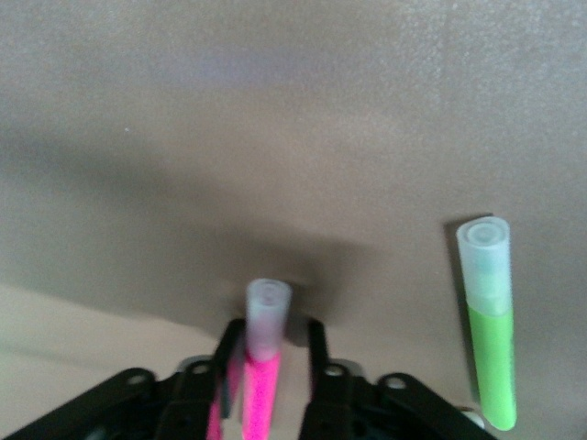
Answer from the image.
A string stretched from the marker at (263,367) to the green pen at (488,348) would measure 9.5 cm.
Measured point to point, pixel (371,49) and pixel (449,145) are 3.6 cm apart.
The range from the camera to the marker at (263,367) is 15.8 cm.
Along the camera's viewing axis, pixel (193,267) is 13.8 cm out.
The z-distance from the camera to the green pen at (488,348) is 14.3 cm.
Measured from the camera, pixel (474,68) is 9.0 cm away.
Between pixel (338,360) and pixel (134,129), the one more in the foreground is pixel (134,129).
